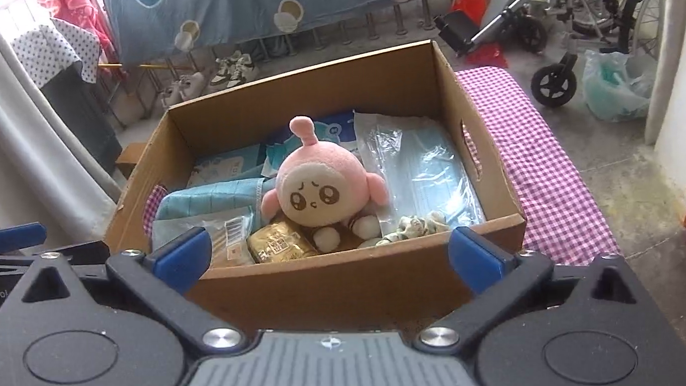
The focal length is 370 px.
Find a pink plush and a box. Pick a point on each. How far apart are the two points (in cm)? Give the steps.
Pink plush: pixel (324, 185), depth: about 34.6 cm
Box: pixel (404, 284), depth: about 24.5 cm
Difference across the image: about 8.3 cm
Depth difference = 34.6 - 24.5 = 10.1 cm
Distance = sqrt(difference across the image^2 + depth difference^2) = sqrt(8.3^2 + 10.1^2) = 13.1 cm
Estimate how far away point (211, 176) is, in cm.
48.1
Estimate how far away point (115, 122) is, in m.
1.80
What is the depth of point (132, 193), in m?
0.37
